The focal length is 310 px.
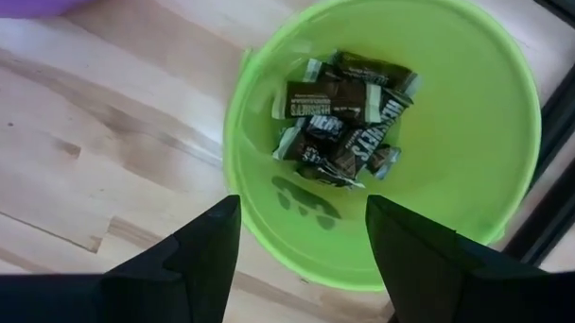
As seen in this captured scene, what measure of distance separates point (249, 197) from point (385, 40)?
12.5 cm

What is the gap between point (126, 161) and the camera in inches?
10.03

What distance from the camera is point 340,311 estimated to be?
0.992ft

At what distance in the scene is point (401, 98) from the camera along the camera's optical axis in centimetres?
22.7

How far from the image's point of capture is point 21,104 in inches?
9.40

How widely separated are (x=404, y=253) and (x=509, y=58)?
112 mm

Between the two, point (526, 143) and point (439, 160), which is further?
point (439, 160)

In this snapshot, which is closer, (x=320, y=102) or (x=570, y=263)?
(x=320, y=102)

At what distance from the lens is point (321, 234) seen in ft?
0.648

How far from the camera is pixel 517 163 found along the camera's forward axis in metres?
0.154

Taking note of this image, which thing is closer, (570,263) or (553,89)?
(553,89)

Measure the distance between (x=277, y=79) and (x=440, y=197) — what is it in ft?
0.440

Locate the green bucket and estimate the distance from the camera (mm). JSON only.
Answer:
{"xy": [511, 105], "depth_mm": 149}

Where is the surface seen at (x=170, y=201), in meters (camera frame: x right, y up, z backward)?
(-0.101, -0.035, -0.266)

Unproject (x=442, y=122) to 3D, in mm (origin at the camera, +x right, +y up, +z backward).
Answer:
(102, 26, -204)

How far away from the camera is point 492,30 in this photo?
13.3 cm

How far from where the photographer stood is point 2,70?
0.761ft

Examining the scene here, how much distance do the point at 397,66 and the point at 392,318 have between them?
24.3cm
